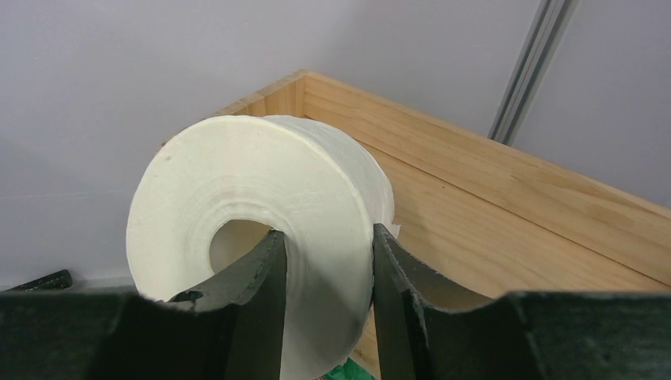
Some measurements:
<question>Estimate depth: the bare white roll at (238, 182).</question>
<answer>5.1 in.</answer>
<question>What's the depth to pixel (362, 26)?</question>
<answer>17.5 in.</answer>
<question>Guess how far the shelf at (506, 199) is from the lens.</question>
<answer>11.5 in.</answer>
<question>At what distance from the camera does pixel (586, 81) appear?</question>
<answer>17.6 in.</answer>
<question>What distance is pixel (359, 321) from the camera at?</question>
<answer>5.2 in.</answer>
<question>Which one is more distant from the lens: pixel (316, 150) or pixel (625, 208)?</question>
<answer>Pixel (625, 208).</answer>
